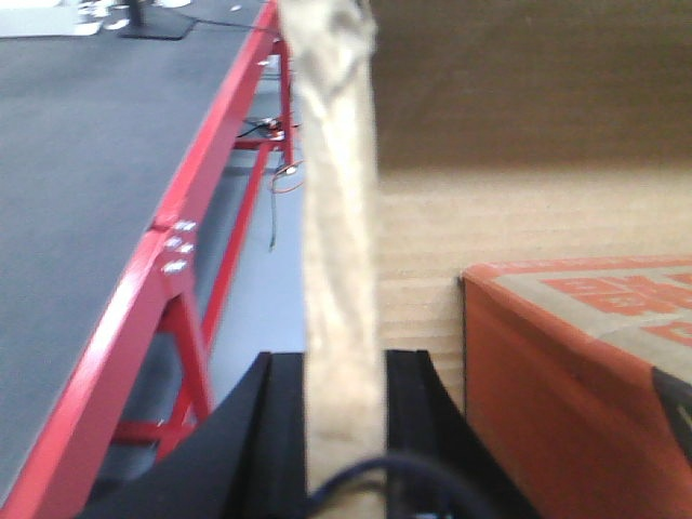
Q: Which sits closer to the camera, the spot at (49, 418) or the spot at (444, 69), in this frame?
A: The spot at (444, 69).
Q: What is the depth value of the spot at (340, 44)? In millimetres, please.
A: 75 millimetres.
Q: What distance separates the spot at (597, 357) from the camera? In millimetres, please.
A: 147 millimetres.
Q: Estimate how far from the lens the spot at (327, 238) is. In millimetres, please.
A: 77 millimetres.
Q: between the spot at (497, 123) and the spot at (438, 423) which is further from camera
A: The spot at (497, 123).
Q: Say how far the spot at (340, 44) is from the spot at (497, 123). In millimetres, please.
A: 190 millimetres.
